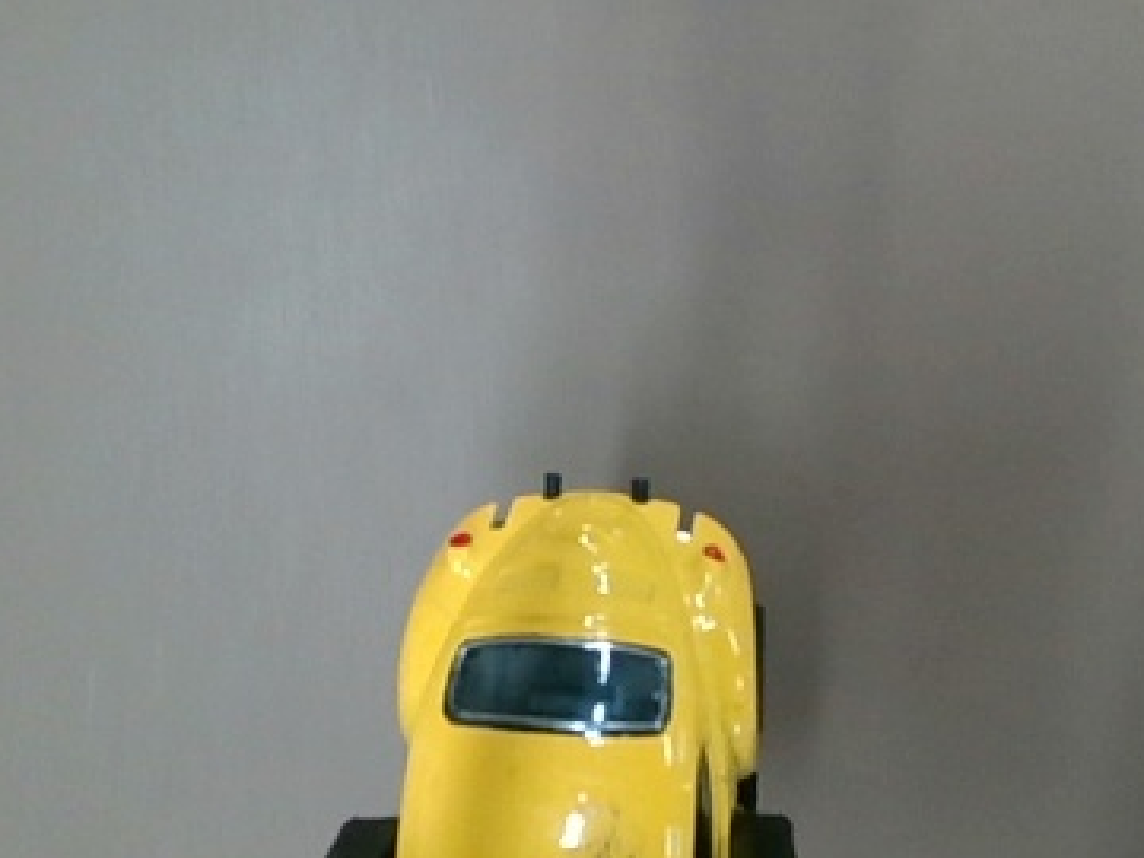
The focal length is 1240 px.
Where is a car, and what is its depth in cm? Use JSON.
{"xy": [576, 675], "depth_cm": 14.2}
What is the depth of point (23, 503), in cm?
28.7
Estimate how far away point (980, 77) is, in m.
0.295
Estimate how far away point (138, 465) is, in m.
0.289
